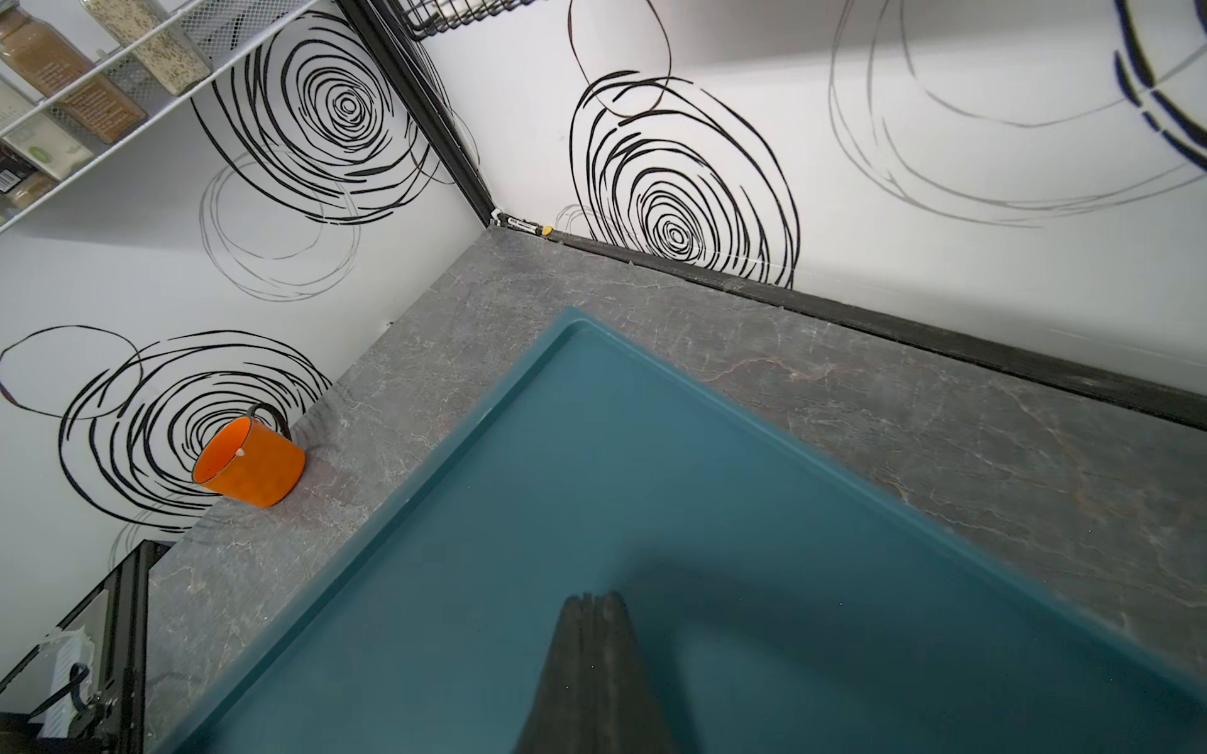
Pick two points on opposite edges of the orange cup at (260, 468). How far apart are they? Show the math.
Real span ~ 11.3 cm
Endpoints: (219, 431), (286, 492)
Span in the image = sqrt((286 - 219)**2 + (492 - 431)**2) = 91 px
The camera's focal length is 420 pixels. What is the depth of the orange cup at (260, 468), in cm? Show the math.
Depth = focal length * real span / span in the image = 420 * 11.3 / 91 = 52.2 cm
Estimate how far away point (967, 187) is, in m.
0.28
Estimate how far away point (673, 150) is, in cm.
43.2
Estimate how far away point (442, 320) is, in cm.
65.1
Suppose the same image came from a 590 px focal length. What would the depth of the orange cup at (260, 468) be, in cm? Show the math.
Depth = focal length * real span / span in the image = 590 * 11.3 / 91 = 73.3 cm
